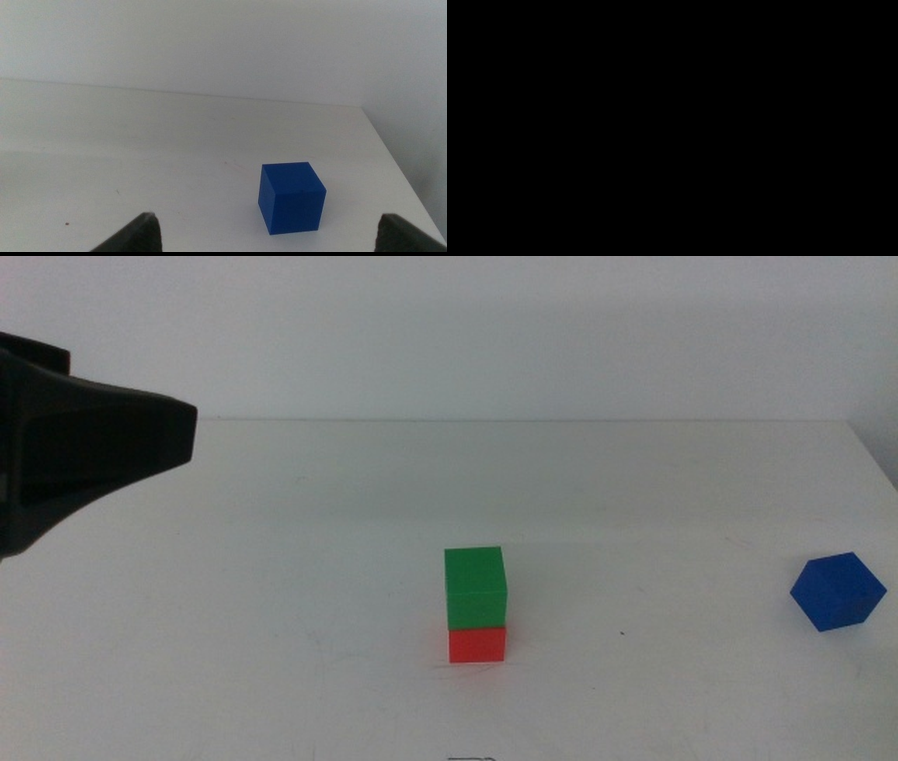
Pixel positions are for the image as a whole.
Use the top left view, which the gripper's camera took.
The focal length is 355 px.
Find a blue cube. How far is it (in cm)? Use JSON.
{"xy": [291, 198], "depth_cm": 32.9}
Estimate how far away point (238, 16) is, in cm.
58.1
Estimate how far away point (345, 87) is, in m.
0.642
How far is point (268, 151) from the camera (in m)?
0.490
